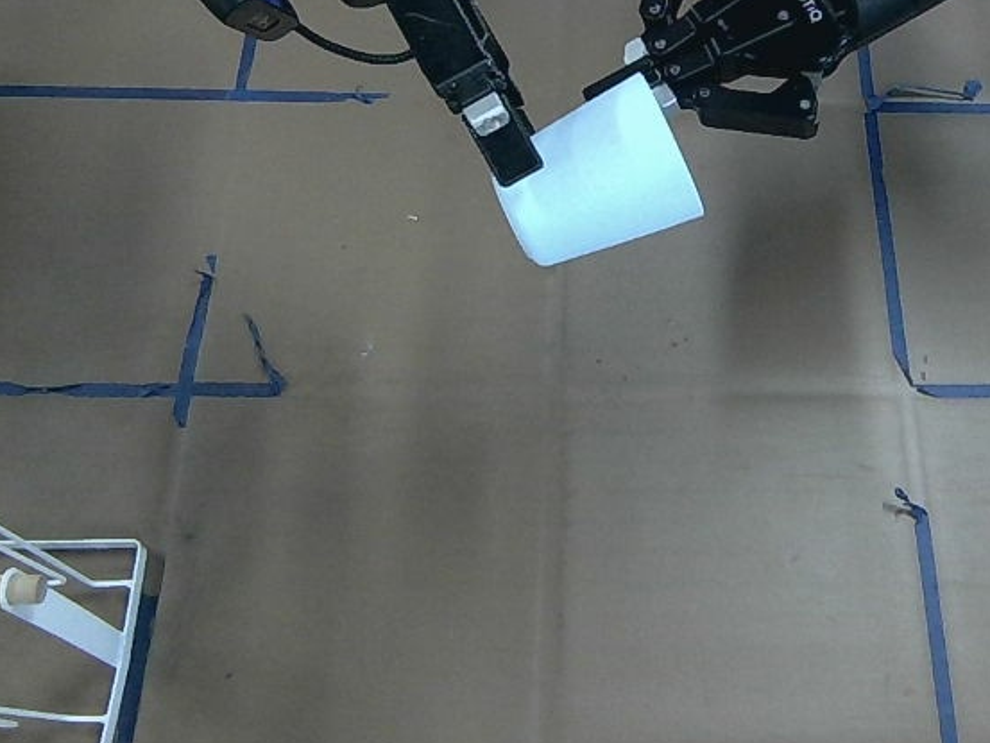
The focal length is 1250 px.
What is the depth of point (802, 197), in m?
0.94
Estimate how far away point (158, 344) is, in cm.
85.8
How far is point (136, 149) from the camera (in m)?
0.93
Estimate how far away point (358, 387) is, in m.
0.85
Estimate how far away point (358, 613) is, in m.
0.77
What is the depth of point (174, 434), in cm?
82.6
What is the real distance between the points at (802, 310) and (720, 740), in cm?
29.3
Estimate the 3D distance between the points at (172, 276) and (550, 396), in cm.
28.3
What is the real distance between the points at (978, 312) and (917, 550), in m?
0.18
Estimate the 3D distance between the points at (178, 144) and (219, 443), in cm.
24.3
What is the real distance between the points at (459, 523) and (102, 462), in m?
0.24
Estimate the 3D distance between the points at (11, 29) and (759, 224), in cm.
60.8
